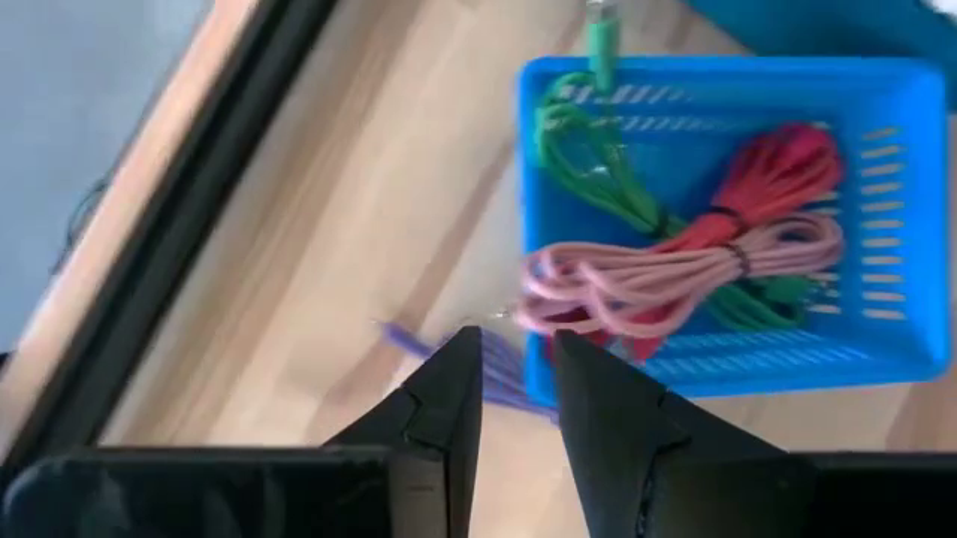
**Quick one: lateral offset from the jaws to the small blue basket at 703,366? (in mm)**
70 millimetres to the right, approximately.

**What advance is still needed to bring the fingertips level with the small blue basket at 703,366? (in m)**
0.057 metres in the pointing direction.

